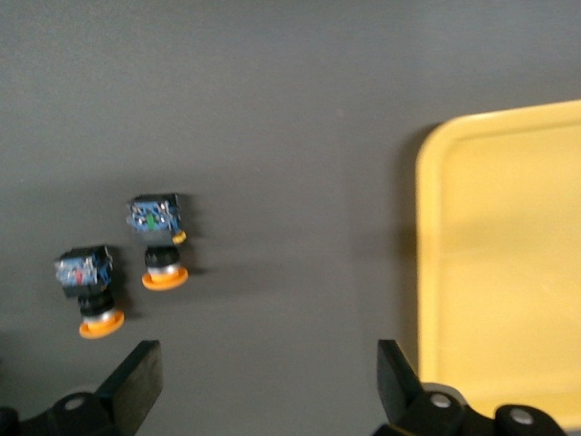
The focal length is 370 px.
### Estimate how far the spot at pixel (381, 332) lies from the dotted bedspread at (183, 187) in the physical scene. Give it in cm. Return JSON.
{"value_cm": null}

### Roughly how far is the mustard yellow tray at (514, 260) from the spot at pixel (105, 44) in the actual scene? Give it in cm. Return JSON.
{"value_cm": 39.2}

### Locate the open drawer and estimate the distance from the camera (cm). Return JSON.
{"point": null, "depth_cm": null}

